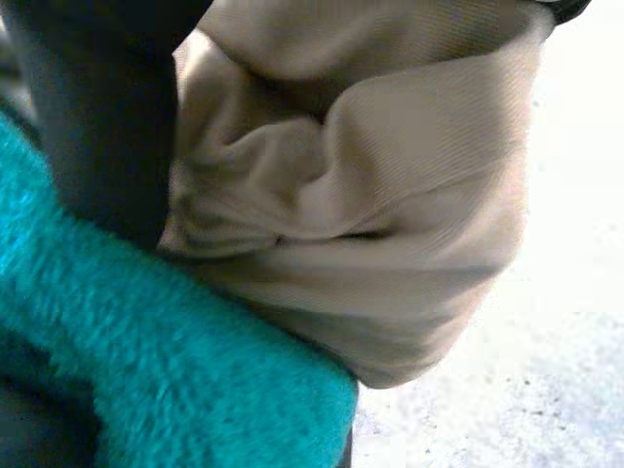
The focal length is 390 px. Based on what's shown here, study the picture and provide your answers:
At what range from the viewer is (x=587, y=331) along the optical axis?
0.50m

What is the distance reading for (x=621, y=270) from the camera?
509 millimetres

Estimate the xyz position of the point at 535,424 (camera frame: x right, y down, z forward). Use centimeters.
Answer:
(29.4, 25.1, 49.1)

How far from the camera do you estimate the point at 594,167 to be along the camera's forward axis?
530 millimetres

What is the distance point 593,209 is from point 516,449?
337mm

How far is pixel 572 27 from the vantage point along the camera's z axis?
0.56 metres

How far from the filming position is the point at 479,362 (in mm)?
506

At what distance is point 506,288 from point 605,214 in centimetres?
17.2

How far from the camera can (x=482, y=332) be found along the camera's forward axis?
511 millimetres

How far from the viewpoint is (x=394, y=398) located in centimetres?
50.7

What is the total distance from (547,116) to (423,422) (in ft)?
1.51

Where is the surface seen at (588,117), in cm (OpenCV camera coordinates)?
(39.8, -16.1, 54.1)

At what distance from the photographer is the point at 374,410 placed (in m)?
0.51
